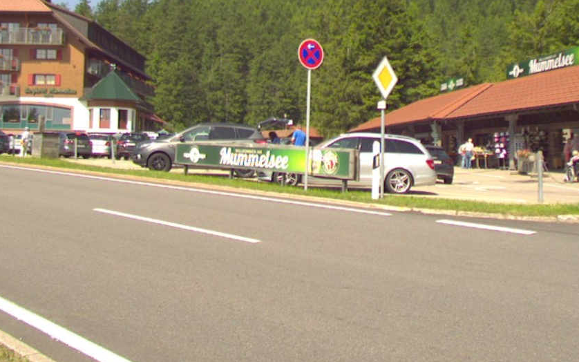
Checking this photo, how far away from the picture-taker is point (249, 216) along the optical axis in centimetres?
1094

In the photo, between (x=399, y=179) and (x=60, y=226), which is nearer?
(x=60, y=226)

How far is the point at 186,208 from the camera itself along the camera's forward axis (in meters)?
11.8

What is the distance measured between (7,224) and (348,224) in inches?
192

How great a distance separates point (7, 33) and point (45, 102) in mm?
8506

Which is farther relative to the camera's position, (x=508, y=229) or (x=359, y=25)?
(x=359, y=25)

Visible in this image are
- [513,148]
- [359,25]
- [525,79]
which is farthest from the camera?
[359,25]

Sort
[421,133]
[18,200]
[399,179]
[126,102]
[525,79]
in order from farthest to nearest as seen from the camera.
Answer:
[126,102], [421,133], [525,79], [399,179], [18,200]

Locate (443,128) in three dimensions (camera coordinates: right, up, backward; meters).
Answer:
(10.07, 3.37, -45.41)

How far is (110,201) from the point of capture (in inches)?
509

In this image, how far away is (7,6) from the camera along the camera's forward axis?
75.7 metres

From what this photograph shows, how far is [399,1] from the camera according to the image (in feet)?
232

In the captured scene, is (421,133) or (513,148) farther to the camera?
(421,133)

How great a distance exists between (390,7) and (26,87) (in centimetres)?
4162

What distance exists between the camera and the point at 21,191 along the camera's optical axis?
47.1 feet

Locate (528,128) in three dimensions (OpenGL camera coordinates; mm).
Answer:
(13204, 2848, -38272)

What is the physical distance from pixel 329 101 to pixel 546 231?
59.1 m

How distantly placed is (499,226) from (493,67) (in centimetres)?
6849

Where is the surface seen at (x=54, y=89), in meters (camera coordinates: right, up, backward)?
(-26.80, 10.15, -77.44)

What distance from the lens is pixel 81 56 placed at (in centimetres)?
7737

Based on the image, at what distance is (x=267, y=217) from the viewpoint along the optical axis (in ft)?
35.4

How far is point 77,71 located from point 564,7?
172 feet

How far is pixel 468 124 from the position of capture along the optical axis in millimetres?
42802
